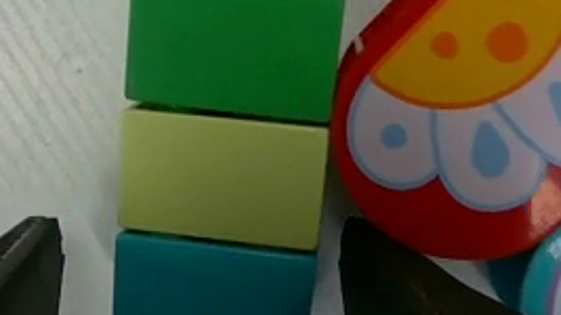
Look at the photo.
How should the lime brick at (x=206, y=177) be displaced, using the camera's left/right, up/down and forward/back directions, so that it sits where the dark green brick at (x=248, y=49) is? Measure in inches.

0.2 inches to the right, 0.7 inches up, 0.2 inches back

Quick one: in the image, is the teal-blue brick at (x=192, y=297) down or up from the lime brick at (x=206, y=177)?
A. down
B. up

A

